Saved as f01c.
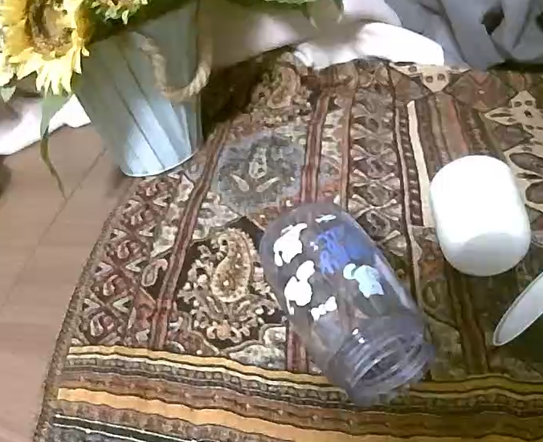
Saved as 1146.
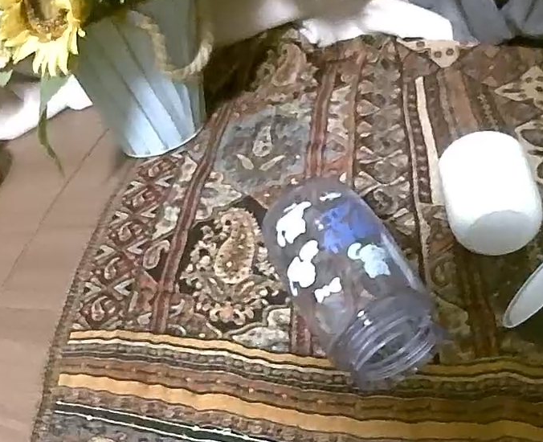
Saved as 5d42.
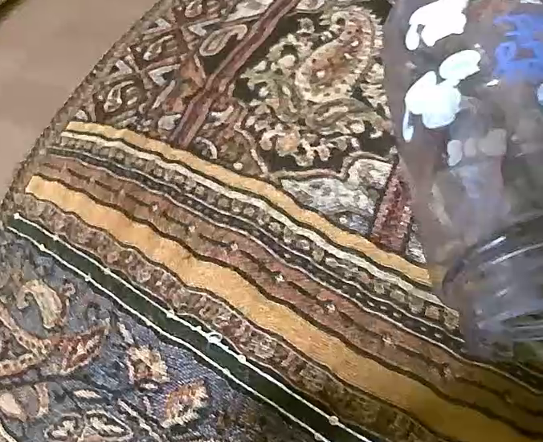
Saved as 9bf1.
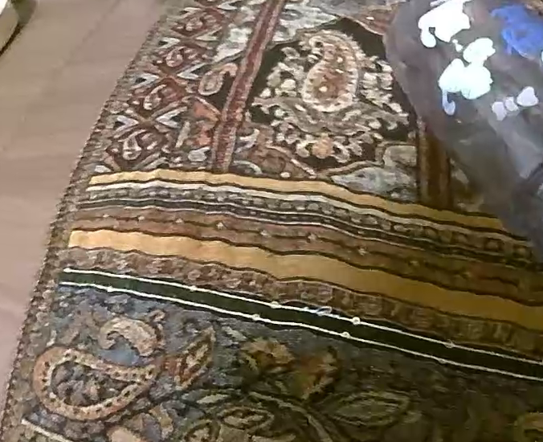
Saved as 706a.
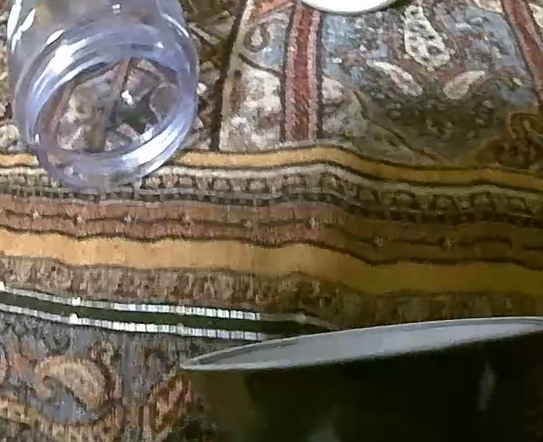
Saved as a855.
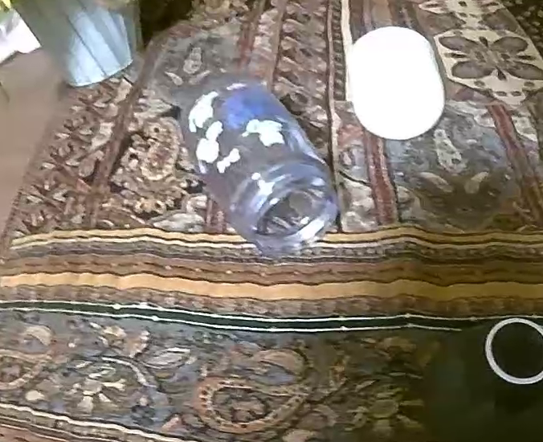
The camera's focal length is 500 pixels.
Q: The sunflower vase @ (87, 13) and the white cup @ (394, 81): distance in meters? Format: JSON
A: {"answer_m": 0.310}
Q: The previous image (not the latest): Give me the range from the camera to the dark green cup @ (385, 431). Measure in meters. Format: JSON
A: {"answer_m": 0.065}
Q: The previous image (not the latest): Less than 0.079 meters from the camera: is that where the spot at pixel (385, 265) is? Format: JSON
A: {"answer": false}
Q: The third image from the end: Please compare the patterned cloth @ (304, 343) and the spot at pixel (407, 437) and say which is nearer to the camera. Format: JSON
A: {"answer": "spot at pixel (407, 437)"}
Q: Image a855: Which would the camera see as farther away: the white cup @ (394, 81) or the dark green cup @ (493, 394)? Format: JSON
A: {"answer": "white cup"}
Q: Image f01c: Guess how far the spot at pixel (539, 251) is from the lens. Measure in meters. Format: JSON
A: {"answer_m": 0.337}
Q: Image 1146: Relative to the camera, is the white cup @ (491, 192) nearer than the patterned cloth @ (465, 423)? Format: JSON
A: {"answer": false}
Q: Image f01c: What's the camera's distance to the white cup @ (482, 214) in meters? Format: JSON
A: {"answer_m": 0.302}
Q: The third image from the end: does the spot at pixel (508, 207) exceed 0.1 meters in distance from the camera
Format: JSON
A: {"answer": true}
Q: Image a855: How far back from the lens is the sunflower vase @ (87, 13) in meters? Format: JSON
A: {"answer_m": 0.434}
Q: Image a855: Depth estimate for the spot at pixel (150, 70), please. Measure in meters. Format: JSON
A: {"answer_m": 0.490}
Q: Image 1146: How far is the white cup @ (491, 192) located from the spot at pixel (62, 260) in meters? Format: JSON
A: {"answer_m": 0.351}
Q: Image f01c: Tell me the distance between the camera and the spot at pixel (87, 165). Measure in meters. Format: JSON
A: {"answer_m": 0.560}
